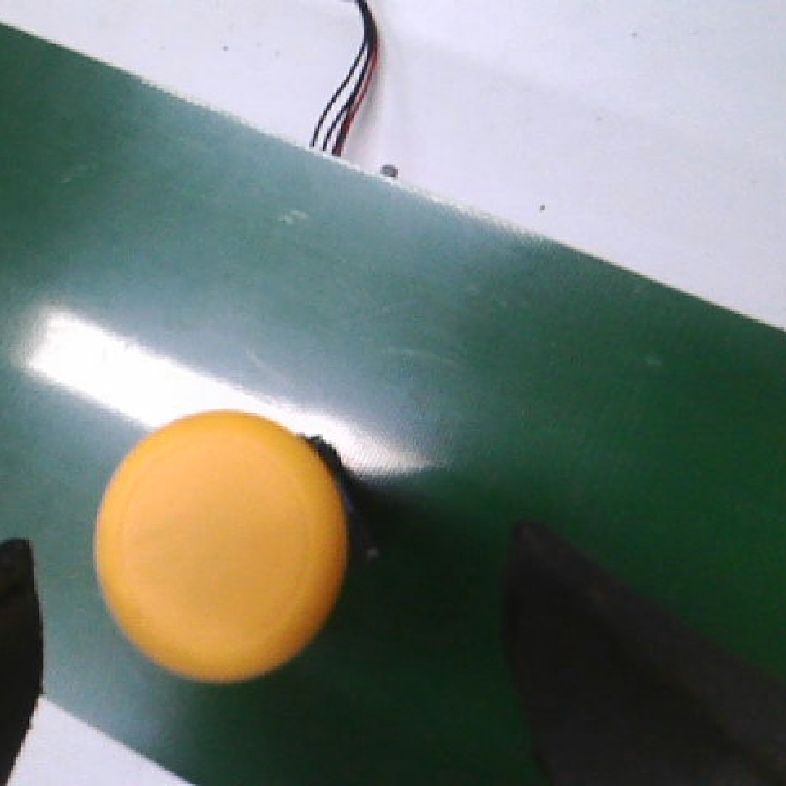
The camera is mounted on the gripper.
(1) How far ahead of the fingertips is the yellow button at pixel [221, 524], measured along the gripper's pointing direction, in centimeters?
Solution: 1.0 cm.
